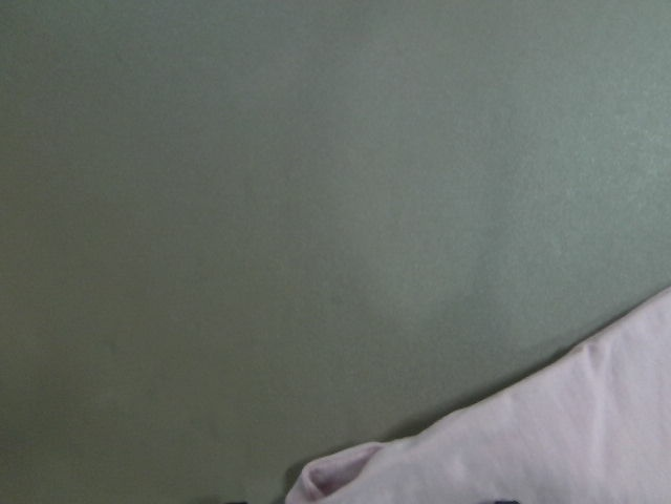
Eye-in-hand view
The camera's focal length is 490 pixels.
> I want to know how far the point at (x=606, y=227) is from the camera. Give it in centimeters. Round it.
17
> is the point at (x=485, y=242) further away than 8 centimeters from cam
yes
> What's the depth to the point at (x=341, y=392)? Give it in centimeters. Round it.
16
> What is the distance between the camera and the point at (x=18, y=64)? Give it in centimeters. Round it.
16
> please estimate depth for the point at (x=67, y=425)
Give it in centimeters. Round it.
15
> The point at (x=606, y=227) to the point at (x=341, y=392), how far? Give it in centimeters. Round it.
11
